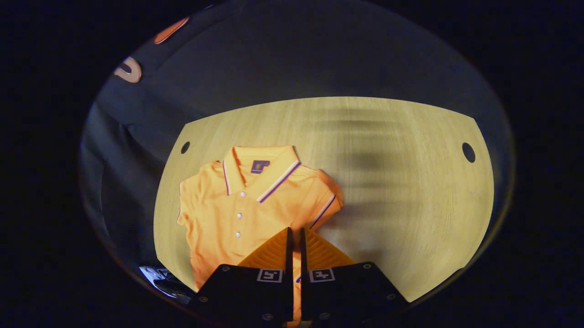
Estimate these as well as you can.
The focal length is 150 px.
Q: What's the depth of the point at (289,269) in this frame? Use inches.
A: ~2.8 inches
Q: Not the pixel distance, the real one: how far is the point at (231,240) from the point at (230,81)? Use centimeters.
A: ~38.7 centimeters
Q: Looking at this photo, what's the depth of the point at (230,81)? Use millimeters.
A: ~262 millimeters
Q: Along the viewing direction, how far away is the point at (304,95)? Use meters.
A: ~0.306 meters
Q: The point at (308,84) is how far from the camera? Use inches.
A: ~10.4 inches
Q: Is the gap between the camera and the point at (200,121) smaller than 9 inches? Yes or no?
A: no
